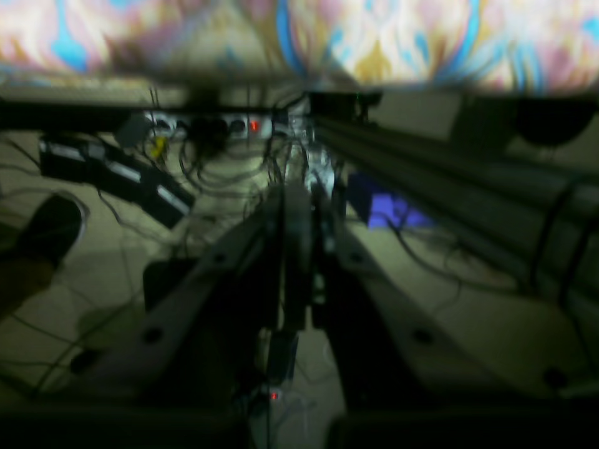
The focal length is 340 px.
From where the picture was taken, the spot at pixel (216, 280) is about 80 mm away.
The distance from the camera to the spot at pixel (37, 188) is 894 mm.
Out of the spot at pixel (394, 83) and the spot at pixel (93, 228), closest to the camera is the spot at pixel (394, 83).
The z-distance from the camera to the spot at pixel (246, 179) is 931 mm.
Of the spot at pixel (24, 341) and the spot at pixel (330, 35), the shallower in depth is the spot at pixel (330, 35).
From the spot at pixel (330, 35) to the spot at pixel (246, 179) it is 805 mm.
